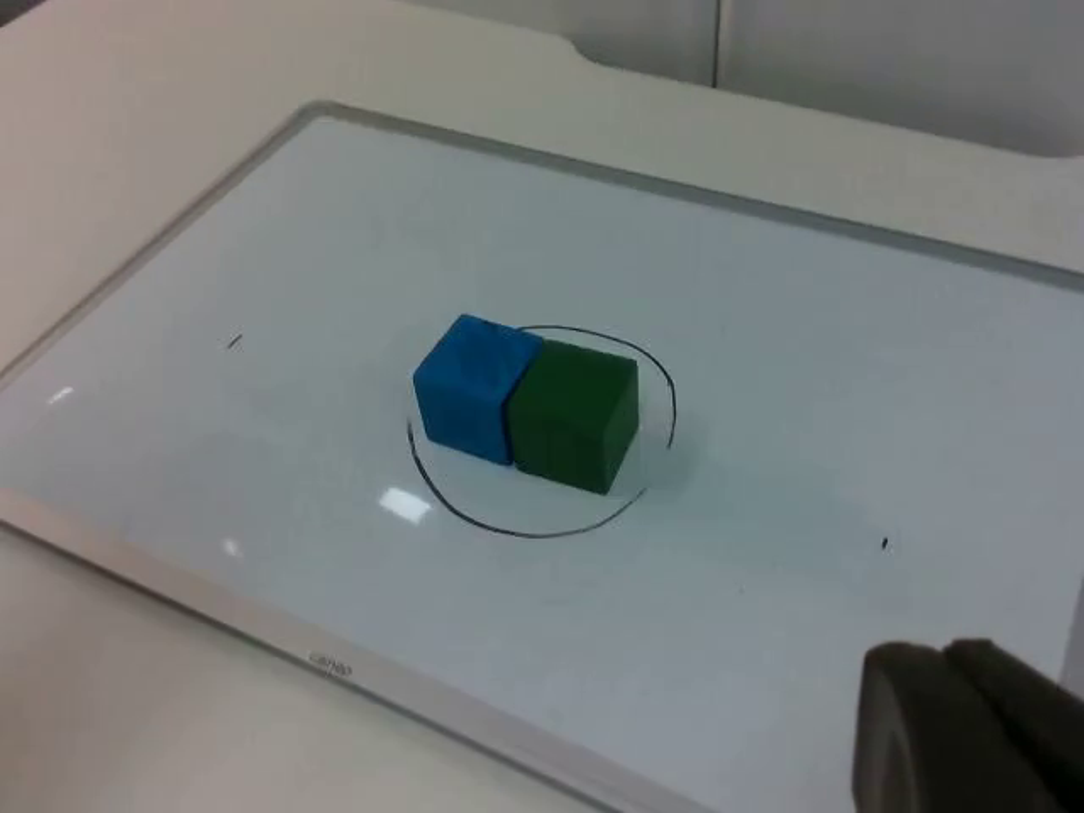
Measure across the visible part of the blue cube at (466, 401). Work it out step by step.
True size ~ 6.6 cm
Opposite edges: (454, 448), (487, 322)
Size in the image = sqrt((487 - 454)**2 + (448 - 322)**2) = 130 px
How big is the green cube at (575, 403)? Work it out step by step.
True size ~ 6.6 cm
Opposite edges: (553, 480), (591, 350)
Size in the image = sqrt((591 - 553)**2 + (480 - 350)**2) = 135 px
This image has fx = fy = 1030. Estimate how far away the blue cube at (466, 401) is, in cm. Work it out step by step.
Distance from the camera = focal length * true size / size in the image = 1030 * 6.6 / 130 = 52.3 cm
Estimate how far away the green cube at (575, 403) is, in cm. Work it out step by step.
Distance from the camera = focal length * true size / size in the image = 1030 * 6.6 / 135 = 50.4 cm
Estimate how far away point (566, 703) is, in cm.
43.1
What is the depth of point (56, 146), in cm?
77.1
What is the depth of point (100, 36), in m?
0.883
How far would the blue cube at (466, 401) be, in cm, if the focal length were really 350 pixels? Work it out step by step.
Distance from the camera = focal length * true size / size in the image = 350 * 6.6 / 130 = 17.8 cm
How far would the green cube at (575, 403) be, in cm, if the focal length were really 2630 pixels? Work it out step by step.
Distance from the camera = focal length * true size / size in the image = 2630 * 6.6 / 135 = 128.6 cm
